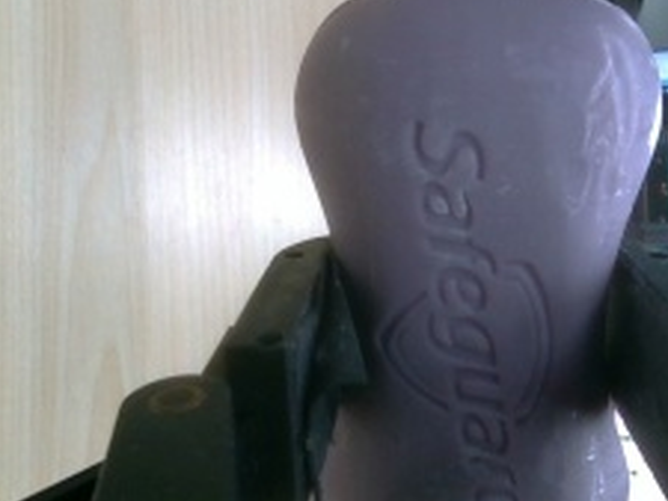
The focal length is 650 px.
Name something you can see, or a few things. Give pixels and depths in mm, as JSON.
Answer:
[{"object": "soap", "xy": [476, 318], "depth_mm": 73}]

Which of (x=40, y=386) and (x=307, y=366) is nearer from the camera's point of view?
(x=307, y=366)

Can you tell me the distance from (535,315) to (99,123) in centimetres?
21.1

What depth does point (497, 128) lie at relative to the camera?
6.8 cm

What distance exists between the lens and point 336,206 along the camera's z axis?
3.05 inches

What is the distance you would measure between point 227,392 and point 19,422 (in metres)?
0.18

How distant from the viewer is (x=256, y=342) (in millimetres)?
68

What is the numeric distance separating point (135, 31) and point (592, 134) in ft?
0.76

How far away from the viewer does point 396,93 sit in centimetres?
7.0

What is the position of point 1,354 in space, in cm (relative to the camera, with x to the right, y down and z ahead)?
(-10.0, 3.2, 20.9)

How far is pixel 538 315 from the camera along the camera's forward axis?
72 millimetres

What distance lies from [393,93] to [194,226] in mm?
242

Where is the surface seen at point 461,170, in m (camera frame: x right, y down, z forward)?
(0.014, -0.009, 0.069)

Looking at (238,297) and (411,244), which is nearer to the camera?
(411,244)

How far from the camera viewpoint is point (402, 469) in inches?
3.18

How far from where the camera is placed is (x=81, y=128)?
238 millimetres

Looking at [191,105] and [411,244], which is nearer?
[411,244]

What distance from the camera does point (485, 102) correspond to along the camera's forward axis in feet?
0.22
